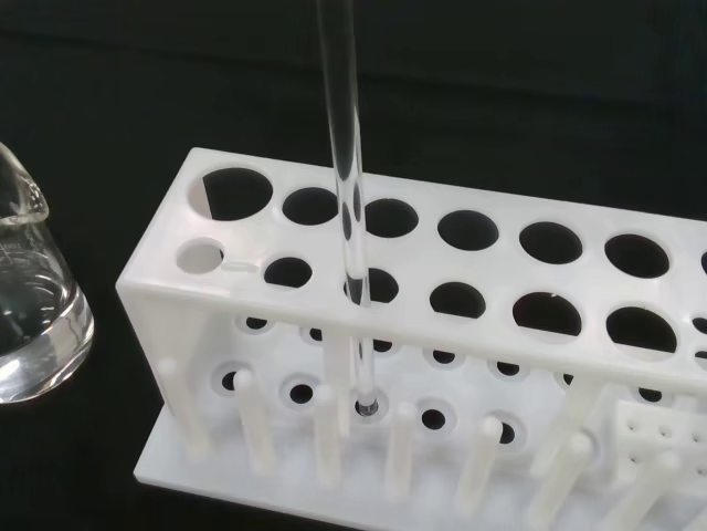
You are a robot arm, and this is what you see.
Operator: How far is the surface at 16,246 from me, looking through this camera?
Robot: around 24.7 cm
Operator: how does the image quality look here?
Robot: a bit soft but clear enough
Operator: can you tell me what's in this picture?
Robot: a white plastic test tube rack with a clear glass tube or rod standing in it, next to a glass container of clear liquid on a black surface.
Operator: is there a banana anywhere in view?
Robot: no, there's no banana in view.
